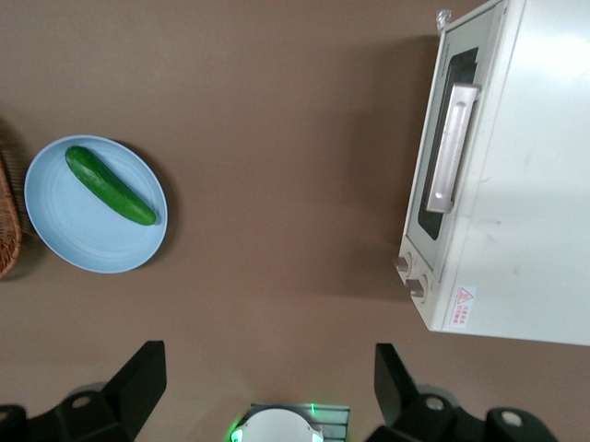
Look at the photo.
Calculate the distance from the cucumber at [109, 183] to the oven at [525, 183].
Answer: 54.9cm
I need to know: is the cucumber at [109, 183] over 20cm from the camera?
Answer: yes
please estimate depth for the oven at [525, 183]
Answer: 36.0cm
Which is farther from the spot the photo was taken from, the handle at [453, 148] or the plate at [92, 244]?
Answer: the plate
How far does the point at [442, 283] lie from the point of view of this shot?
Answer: 39.9cm
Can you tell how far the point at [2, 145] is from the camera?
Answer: 55.5cm
